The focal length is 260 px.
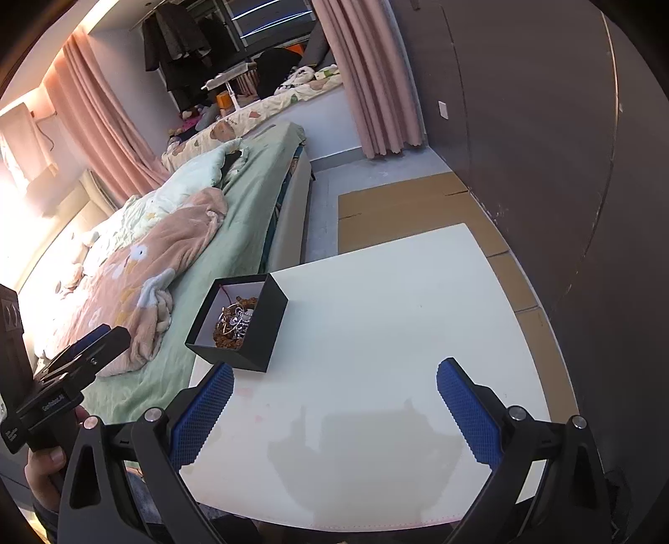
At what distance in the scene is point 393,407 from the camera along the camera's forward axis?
0.761 ft

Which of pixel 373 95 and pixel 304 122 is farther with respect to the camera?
pixel 304 122

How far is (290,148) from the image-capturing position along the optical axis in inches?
46.10

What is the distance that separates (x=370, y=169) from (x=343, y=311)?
1.466 meters

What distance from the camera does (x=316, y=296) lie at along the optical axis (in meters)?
0.364

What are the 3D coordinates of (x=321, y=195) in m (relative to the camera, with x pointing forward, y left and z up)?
(1.495, 0.077, 0.553)

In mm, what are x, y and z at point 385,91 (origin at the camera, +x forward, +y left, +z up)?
(1175, -301, 1157)

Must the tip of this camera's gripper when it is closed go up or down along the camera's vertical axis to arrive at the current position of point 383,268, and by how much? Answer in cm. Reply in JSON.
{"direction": "up", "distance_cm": 6.2}

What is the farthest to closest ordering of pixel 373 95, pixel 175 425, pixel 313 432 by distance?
1. pixel 373 95
2. pixel 313 432
3. pixel 175 425

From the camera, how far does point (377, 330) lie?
0.297 m

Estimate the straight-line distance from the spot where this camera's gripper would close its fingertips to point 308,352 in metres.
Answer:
0.187

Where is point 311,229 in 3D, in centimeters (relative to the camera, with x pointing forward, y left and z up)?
(129.2, 11.6, 29.3)

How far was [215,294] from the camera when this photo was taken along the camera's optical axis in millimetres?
365

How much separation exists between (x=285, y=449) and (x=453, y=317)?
0.777ft

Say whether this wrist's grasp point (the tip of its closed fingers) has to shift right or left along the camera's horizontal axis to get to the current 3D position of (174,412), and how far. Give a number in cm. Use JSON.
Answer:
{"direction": "left", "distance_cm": 5.6}

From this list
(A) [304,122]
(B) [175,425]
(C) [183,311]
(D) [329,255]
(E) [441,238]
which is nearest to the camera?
(B) [175,425]

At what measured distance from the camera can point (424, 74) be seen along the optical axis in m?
1.008

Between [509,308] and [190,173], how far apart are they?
1.094 meters

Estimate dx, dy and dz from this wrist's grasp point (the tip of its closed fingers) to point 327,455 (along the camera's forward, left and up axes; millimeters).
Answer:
(89, 8, -133)

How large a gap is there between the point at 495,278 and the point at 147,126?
2543mm

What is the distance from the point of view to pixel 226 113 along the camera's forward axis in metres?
1.453

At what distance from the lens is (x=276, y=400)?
0.913 feet

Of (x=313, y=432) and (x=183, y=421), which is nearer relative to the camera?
(x=183, y=421)

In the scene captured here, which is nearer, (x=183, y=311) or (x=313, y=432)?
(x=313, y=432)

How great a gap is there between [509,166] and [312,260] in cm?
88.4

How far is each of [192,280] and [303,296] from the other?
1.019 ft

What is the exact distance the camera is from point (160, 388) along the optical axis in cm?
34.2
